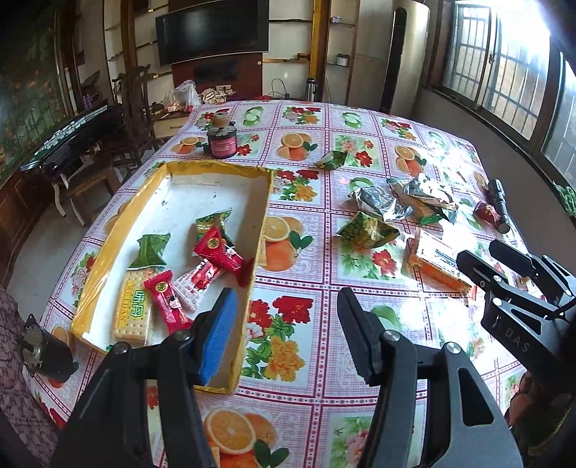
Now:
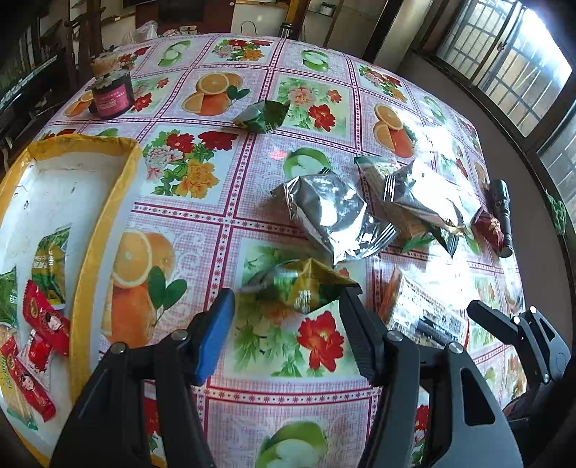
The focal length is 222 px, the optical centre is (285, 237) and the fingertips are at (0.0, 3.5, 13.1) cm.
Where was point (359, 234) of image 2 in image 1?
[394, 211]
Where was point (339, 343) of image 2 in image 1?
[394, 264]
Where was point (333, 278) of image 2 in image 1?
[386, 226]
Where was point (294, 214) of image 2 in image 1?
[360, 205]
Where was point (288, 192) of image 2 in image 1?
[356, 195]
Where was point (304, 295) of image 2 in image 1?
[373, 230]
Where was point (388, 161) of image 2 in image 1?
[406, 179]
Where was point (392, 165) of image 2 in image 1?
[408, 180]
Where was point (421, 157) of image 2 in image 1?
[428, 174]
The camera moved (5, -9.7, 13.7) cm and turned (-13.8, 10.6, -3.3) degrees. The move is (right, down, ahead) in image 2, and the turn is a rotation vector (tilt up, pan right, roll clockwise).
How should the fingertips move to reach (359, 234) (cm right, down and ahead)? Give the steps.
In image 1: (394, 211)
Lens distortion: small
Corrected for the turn = (394, 211) rotated by (13.8, -10.6, 3.3) degrees = (354, 163)
Disparity in y = 163 − 234 = -71 px
Pixels from centre = 163 − 237 = -74 px
Depth = (focal length × move down − pixels from centre × move ahead) ÷ disparity = (222 × (-9.7) − (-74) × 13.7) ÷ (-71) = (-2153.4 − (-1013.8)) ÷ (-71) = -1139.6 ÷ (-71) = 16.1 cm
Right of the camera = (x − centre x) × depth ÷ focal length = (359 − 285) × 16.1 ÷ 222 = 5.4 cm
Down from the camera = (y − centre y) × depth ÷ focal length = (234 − 237) × 16.1 ÷ 222 = -0.2 cm
Offset = (right, down, depth) − fingertips = (5.4, -0.2, 16.1) − (0.0, 3.5, 13.1) = (5.4, -3.7, 3.0) cm
Between the fingers? no
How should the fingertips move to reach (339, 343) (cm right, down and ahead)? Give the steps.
In image 1: (394, 264)
Lens distortion: large, but it has little effect on this depth
Corrected for the turn = (394, 264) rotated by (13.8, -10.6, 3.3) degrees = (346, 215)
Disparity in y = 215 − 343 = -128 px
Pixels from centre = 215 − 237 = -22 px
Depth = (focal length × move down − pixels from centre × move ahead) ÷ disparity = (222 × (-9.7) − (-22) × 13.7) ÷ (-128) = (-2153.4 − (-301.4)) ÷ (-128) = -1852 ÷ (-128) = 14.5 cm
Right of the camera ≈ 3.9 cm
Down from the camera ≈ 7.7 cm
Offset = (right, down, depth) − fingertips = (3.9, 7.7, 14.5) − (0.0, 3.5, 13.1) = (3.9, 4.2, 1.4) cm
Between the fingers? no
